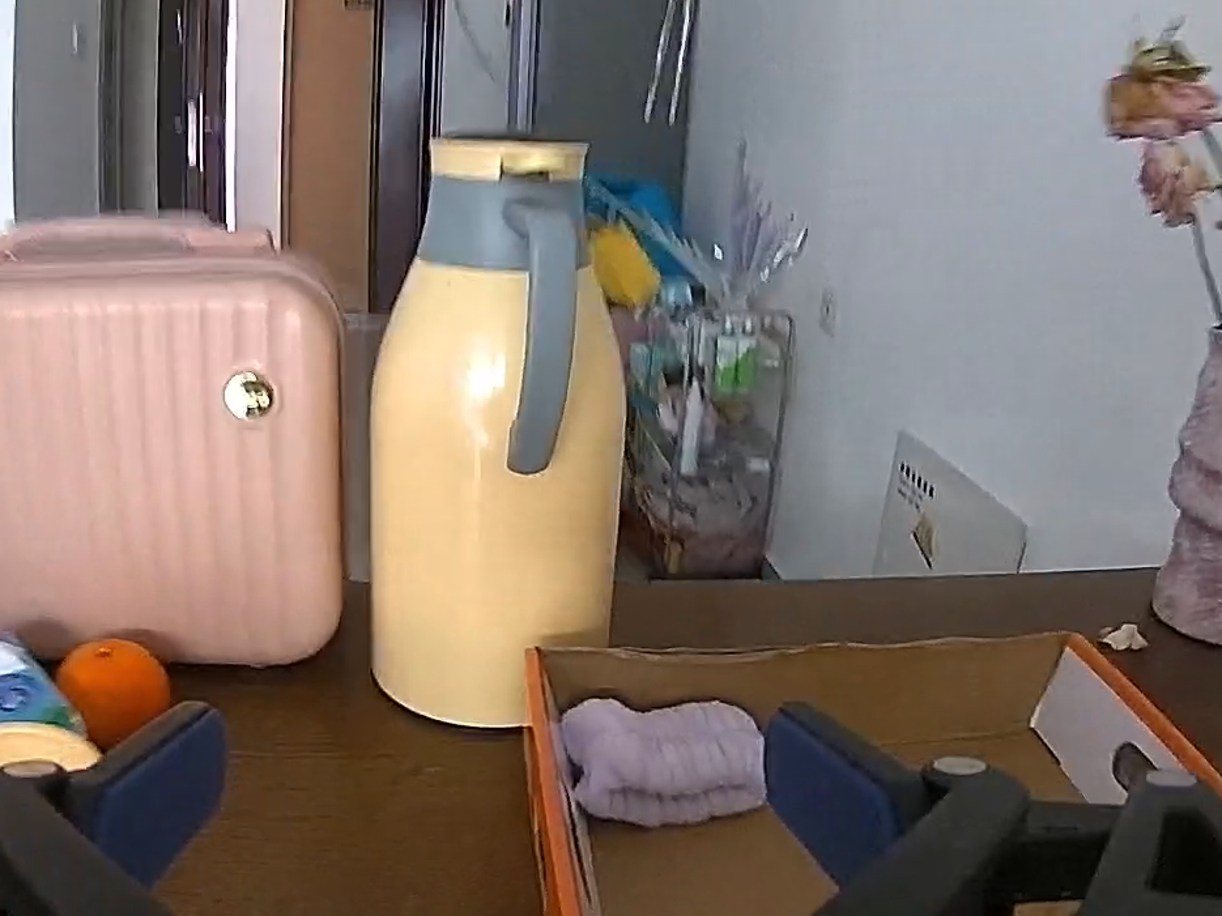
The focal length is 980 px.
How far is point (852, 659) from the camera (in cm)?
50.6
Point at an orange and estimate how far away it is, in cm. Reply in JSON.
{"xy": [115, 684], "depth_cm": 47.7}
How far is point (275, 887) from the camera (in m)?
0.409
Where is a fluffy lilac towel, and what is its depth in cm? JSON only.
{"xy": [689, 759], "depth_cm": 45.4}
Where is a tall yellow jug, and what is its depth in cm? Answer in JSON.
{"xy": [501, 412], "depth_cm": 46.6}
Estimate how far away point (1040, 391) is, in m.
1.227
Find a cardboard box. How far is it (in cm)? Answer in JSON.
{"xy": [682, 907], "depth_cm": 40.3}
